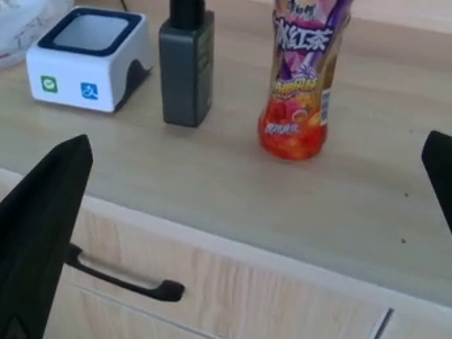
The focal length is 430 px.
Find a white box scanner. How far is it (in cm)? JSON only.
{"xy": [89, 59], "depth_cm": 42.0}
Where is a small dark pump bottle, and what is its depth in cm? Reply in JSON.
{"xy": [185, 35], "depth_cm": 36.9}
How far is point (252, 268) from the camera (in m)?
0.33
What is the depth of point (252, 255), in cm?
31.8
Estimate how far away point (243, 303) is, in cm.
35.6
